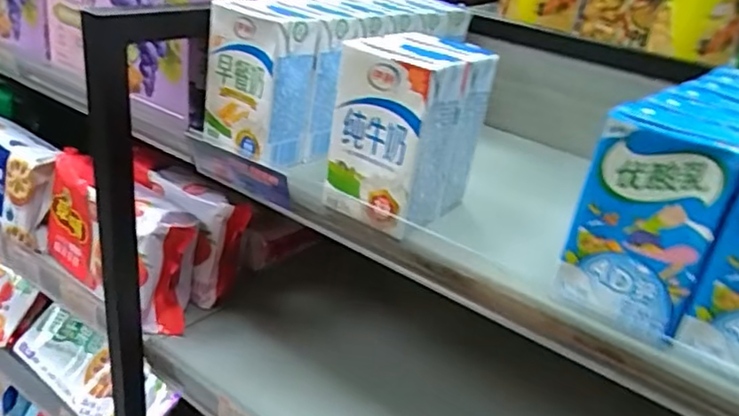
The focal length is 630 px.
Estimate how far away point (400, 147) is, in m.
0.37
